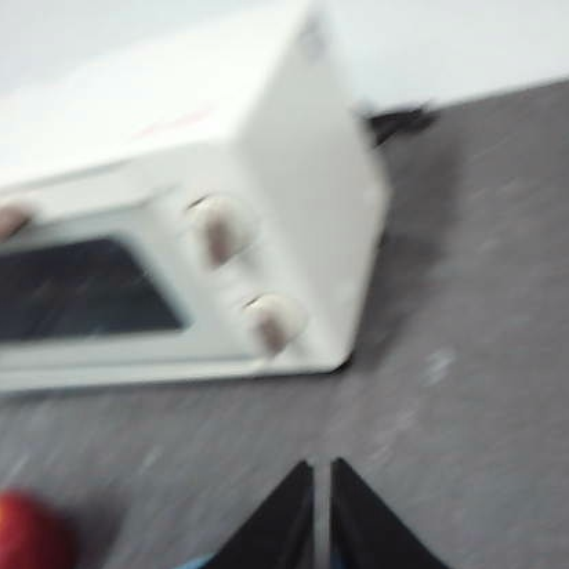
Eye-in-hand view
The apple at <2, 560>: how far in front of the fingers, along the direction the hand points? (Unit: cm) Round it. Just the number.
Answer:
18
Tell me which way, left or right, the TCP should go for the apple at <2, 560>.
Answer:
left
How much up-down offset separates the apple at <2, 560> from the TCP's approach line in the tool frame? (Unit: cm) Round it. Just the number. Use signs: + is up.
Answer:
-18
